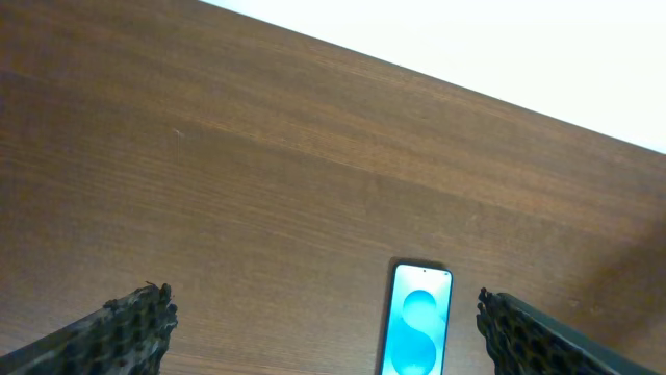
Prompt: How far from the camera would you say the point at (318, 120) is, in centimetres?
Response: Depth: 42.2 centimetres.

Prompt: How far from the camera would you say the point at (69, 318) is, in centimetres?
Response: Depth: 34.3 centimetres.

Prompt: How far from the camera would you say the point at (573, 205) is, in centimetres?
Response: Depth: 47.7 centimetres.

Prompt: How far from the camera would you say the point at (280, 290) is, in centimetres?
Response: Depth: 38.7 centimetres.

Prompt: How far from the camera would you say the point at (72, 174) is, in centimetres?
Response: Depth: 36.1 centimetres.

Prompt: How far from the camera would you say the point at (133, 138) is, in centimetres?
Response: Depth: 37.7 centimetres.

